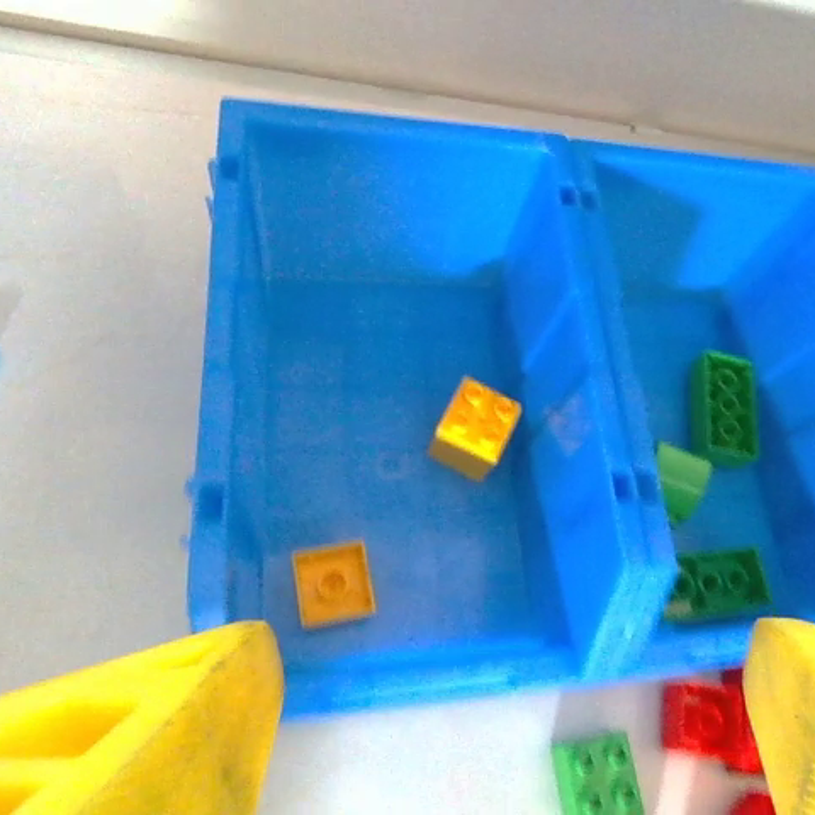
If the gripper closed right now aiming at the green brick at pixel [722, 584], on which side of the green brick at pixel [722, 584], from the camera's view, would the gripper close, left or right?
left
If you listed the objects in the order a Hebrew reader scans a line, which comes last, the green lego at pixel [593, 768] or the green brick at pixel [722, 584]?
the green lego
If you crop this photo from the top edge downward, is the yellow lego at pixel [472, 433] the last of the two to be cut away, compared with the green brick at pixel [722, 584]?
no
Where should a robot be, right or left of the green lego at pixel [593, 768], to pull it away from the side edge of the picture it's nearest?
left
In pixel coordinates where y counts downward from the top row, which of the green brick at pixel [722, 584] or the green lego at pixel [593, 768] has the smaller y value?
the green brick
